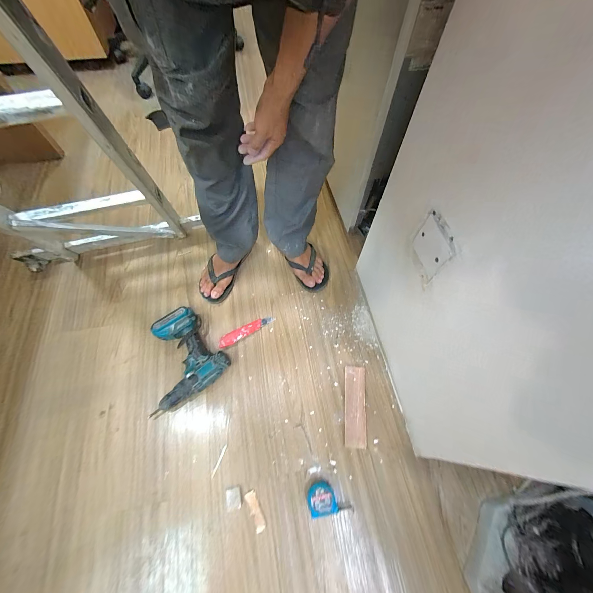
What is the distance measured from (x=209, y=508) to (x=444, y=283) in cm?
66.8

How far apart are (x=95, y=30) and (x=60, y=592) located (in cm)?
203.3

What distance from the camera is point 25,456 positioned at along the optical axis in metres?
0.614

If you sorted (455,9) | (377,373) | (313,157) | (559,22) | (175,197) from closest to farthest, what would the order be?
(559,22), (455,9), (313,157), (377,373), (175,197)

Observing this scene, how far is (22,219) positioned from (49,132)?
723 millimetres

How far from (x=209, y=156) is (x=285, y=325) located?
0.467 metres

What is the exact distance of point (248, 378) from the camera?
716 millimetres

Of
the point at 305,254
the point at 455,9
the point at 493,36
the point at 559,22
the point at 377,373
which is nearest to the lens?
the point at 559,22

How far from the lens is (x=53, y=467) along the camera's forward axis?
61.0cm

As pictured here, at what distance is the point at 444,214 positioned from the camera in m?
0.408

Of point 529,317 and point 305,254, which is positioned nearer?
point 529,317

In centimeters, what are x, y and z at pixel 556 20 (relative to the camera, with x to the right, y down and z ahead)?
(23.1, -24.5, 23.7)

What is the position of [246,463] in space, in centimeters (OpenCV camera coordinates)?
(-11.8, 39.4, 62.8)

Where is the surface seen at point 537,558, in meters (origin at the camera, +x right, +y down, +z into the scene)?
(0.477, 0.517, 0.527)

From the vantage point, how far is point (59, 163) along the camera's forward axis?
105.6 cm

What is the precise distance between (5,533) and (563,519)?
113.1cm

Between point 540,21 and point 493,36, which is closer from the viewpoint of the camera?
point 540,21

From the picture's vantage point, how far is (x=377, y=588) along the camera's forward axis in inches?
21.04

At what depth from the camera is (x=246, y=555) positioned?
55.6 centimetres

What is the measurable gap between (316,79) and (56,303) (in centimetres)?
91.8

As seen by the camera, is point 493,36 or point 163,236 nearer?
point 493,36

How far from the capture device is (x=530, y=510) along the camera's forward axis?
1.833ft

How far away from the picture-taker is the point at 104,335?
0.755 meters
